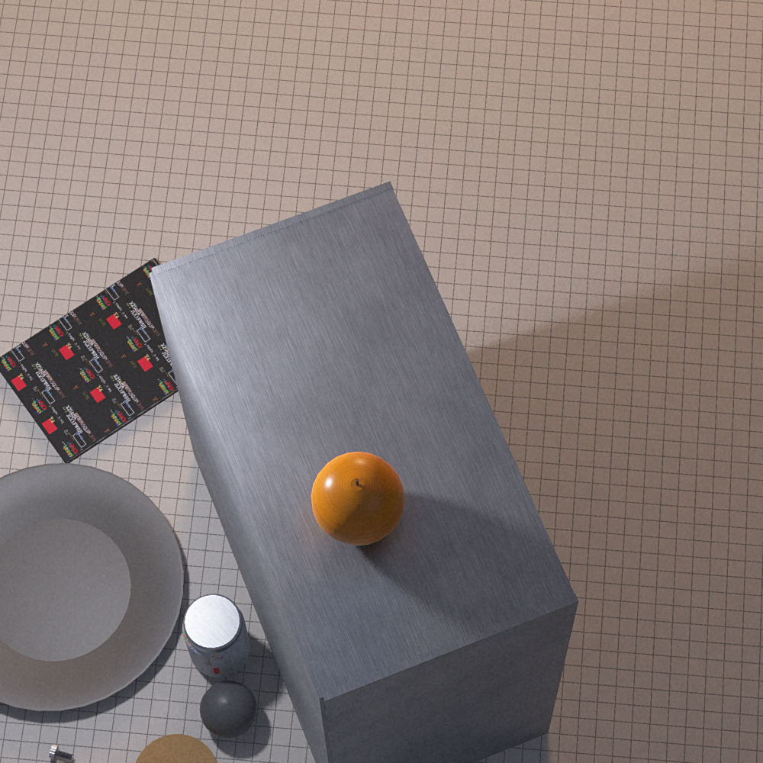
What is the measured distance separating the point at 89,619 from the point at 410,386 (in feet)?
1.849

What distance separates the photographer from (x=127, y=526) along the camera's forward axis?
95.74 inches

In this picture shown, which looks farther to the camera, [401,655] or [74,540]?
[74,540]

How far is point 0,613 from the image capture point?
7.892 ft

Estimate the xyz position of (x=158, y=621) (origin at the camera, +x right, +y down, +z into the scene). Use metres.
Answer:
(-0.225, 0.242, 2.388)

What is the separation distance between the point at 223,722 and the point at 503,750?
11.03 inches

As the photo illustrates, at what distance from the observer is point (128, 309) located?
2523 mm

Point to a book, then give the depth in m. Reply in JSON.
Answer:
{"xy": [94, 366], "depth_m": 2.499}

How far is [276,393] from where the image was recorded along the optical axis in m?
2.003

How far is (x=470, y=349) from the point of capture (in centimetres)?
251.1

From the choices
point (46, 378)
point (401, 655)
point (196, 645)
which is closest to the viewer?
point (401, 655)

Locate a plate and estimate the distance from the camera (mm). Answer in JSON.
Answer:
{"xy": [81, 585], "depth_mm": 2415}

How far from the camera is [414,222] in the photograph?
2.568m

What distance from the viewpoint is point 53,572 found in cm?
242.1

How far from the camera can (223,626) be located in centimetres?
229.6

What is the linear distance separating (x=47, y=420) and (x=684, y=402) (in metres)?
0.667

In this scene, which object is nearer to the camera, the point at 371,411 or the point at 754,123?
the point at 371,411

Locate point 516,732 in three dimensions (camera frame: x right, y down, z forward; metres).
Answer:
(0.130, 0.339, 2.294)

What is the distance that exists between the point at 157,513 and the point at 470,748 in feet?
1.344
